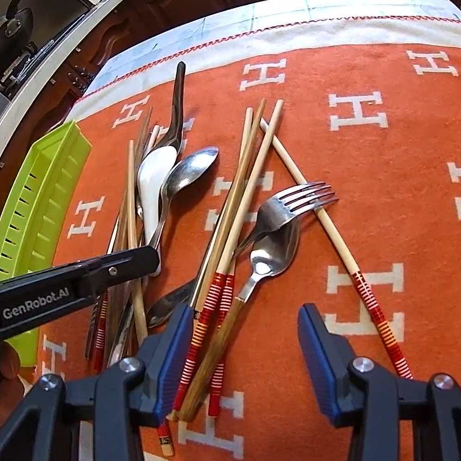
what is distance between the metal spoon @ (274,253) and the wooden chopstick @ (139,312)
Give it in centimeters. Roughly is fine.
10 cm
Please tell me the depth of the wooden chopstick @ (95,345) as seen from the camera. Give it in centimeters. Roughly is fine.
20 cm
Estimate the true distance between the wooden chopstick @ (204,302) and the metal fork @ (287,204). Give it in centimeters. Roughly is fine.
8 cm
